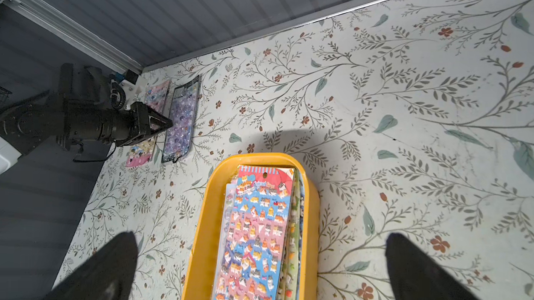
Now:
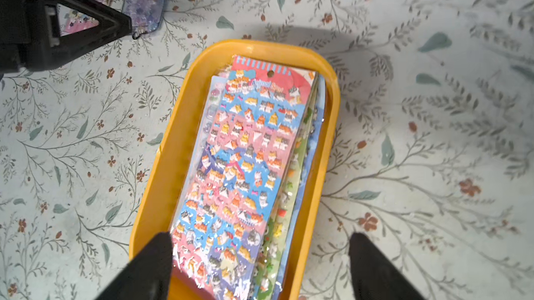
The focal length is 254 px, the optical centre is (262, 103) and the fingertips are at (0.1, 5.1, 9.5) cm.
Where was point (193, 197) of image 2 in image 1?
[220, 290]
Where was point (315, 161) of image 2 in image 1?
[304, 241]
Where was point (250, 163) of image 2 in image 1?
[259, 252]
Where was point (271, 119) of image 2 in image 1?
[269, 212]
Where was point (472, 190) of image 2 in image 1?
[443, 246]
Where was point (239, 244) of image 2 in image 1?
out of view
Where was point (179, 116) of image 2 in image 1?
[204, 221]
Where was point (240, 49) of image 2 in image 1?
[242, 160]
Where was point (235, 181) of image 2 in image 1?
[249, 270]
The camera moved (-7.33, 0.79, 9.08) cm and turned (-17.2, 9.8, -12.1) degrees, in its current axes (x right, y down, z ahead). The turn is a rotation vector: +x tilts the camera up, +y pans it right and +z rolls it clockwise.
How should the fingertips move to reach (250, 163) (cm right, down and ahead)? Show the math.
In image 1: (259, 252)
Lens distortion: small
With the camera's turn undone = (259, 252) rotated by (17.2, -9.8, 12.1) degrees = (197, 157)
Disparity in x = 197 - 250 = -53 px
Pixels from centre = 197 - 262 = -65 px
Depth = (focal length × move right - pixels from centre × move ahead) / disparity = (254 × (-7.33) - (-65) × 9.08) / (-53) = (-1861.82 - (-590.2)) / (-53) = -1271.62 / (-53) = 24.0 cm
Right of the camera ≈ -1.1 cm
Down from the camera ≈ 5.3 cm
Offset = (right, down, depth) - fingertips = (-1.1, 5.3, 24.0) - (0.1, 5.1, 9.5) = (-1.2, 0.2, 14.5) cm
If I closed now, would that point be between the fingertips? no
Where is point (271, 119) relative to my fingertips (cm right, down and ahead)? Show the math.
In image 1: (269, 212)
Lens distortion: small
With the camera's turn undone = (269, 212) rotated by (17.2, -9.8, 12.1) degrees = (212, 126)
Disparity in x = 212 - 271 = -59 px
Pixels from centre = 212 - 262 = -50 px
Depth = (focal length × move right - pixels from centre × move ahead) / disparity = (254 × (-7.33) - (-50) × 9.08) / (-59) = (-1861.82 - (-454)) / (-59) = -1407.82 / (-59) = 23.9 cm
Right of the camera = (x - centre x) × depth / focal length = (271 - 262) × 23.9 / 254 = 0.8 cm
Down from the camera = (y - centre y) × depth / focal length = (119 - 103) × 23.9 / 254 = 1.5 cm
Offset = (right, down, depth) - fingertips = (0.8, 1.5, 23.9) - (0.1, 5.1, 9.5) = (0.7, -3.6, 14.4) cm
If I closed now, would that point be between the fingertips? no
